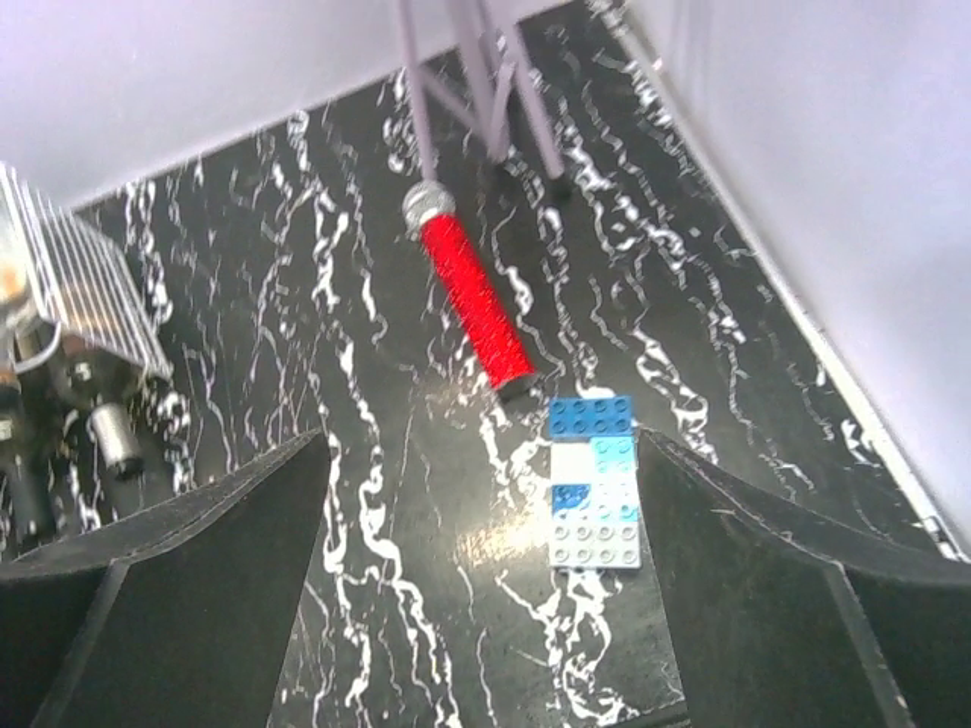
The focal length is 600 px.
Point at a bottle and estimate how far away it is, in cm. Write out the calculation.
Position in the image: (96, 382)
Edges: (67, 336), (142, 449)
Span in the image = √((142 - 67)² + (449 - 336)²) = 136 px
Actual span ≈ 12.2 cm
Depth = focal length × actual span / span in the image = 600 × 12.2 / 136 = 53.8 cm
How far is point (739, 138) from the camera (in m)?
0.532
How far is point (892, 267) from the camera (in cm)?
38.9
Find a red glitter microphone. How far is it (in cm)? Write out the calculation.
Position in the image: (430, 205)
Edges: (450, 297), (487, 279)
Span in the image = √((487 - 450)² + (297 - 279)²) = 41 px
Actual span ≈ 3.7 cm
Depth = focal length × actual span / span in the image = 600 × 3.7 / 41 = 54.1 cm
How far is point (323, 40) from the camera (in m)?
0.661
